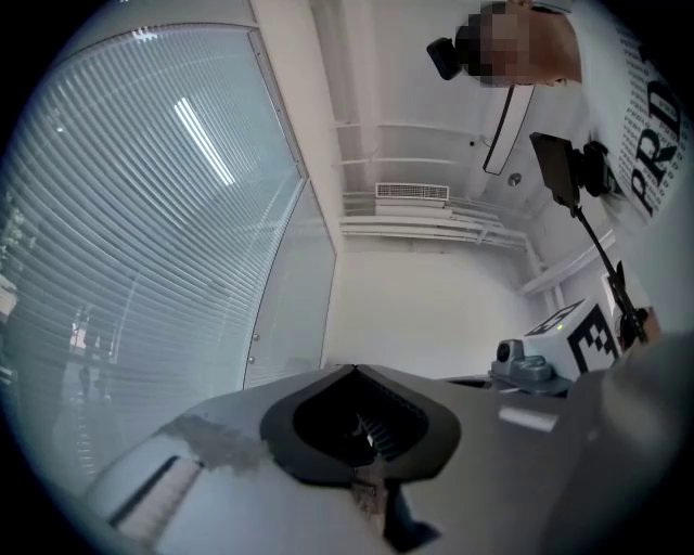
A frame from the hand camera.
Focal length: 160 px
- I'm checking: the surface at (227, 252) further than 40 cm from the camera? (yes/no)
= yes
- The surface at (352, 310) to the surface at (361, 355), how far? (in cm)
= 55
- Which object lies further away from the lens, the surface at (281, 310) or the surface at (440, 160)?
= surface at (440, 160)
